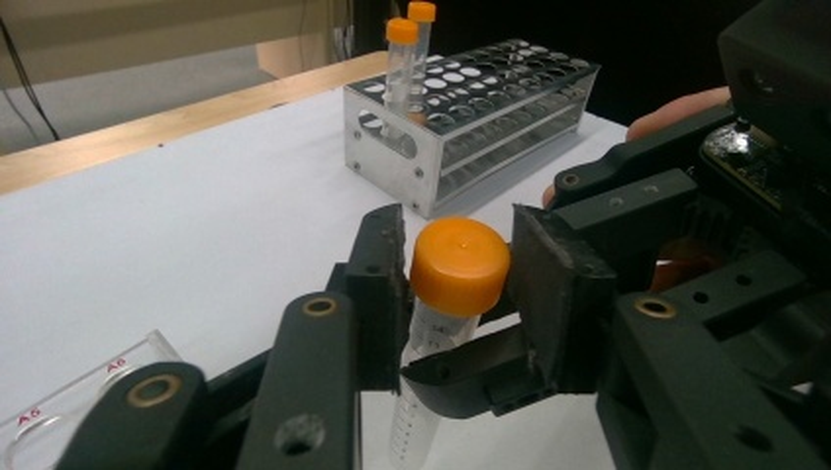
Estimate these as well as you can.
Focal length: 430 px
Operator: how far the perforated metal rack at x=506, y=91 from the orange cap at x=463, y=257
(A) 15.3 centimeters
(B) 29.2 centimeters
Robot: (B)
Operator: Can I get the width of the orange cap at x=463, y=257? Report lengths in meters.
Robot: 0.020 meters
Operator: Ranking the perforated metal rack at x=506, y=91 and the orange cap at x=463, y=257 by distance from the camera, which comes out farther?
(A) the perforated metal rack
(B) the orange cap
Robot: (A)
